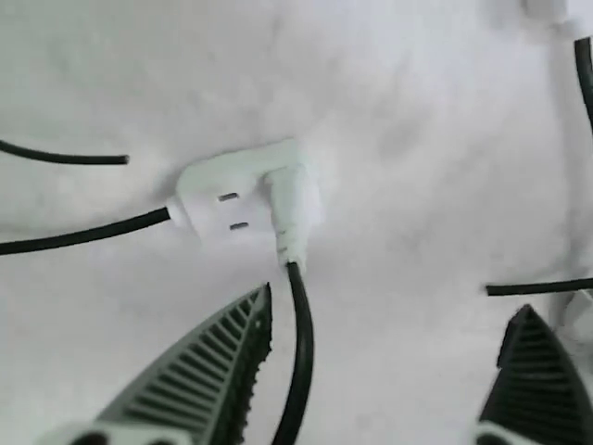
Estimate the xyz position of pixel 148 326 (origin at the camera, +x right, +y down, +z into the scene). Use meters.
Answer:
(-0.061, 0.048, 0.186)

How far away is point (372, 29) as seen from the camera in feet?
0.420

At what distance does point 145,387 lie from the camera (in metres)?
0.087

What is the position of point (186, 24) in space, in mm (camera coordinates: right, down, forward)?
(-31, -59, 130)

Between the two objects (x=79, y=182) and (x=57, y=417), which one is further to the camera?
(x=57, y=417)

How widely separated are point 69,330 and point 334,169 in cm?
13.8

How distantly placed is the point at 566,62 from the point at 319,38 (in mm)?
77

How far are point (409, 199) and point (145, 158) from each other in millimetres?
96

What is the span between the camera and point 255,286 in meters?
0.174

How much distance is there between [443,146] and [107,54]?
11.4 centimetres

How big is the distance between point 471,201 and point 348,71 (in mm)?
65

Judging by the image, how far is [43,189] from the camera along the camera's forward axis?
0.158 m

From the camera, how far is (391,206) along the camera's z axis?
155mm

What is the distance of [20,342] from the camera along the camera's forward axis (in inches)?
7.57

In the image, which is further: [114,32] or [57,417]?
[57,417]

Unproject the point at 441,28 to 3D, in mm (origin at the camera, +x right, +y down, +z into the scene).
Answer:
(46, -57, 127)

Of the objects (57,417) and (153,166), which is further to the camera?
(57,417)

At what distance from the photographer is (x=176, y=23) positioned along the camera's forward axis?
0.130 metres

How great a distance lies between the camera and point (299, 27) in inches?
5.06

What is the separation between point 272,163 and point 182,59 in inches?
1.73

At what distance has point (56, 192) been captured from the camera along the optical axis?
15.8 centimetres
